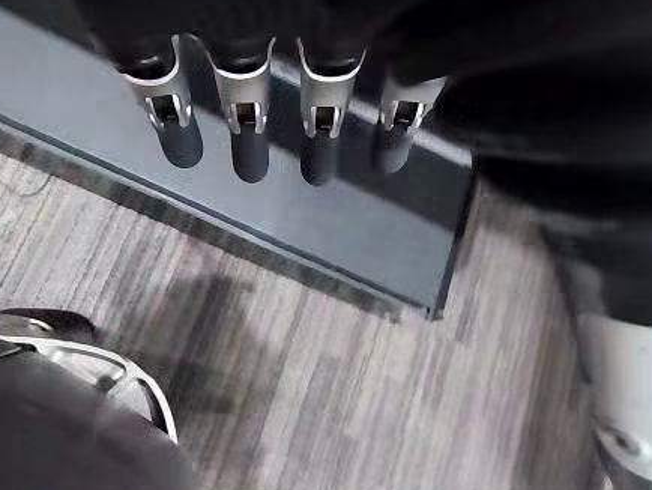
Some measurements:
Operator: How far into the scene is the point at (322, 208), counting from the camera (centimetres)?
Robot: 52.4
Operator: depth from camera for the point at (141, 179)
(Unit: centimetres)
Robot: 45.6
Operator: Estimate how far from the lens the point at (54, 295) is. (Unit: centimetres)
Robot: 51.8
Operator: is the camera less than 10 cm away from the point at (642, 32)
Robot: Yes
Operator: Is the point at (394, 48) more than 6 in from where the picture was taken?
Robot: No
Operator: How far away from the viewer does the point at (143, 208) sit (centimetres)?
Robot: 57.5
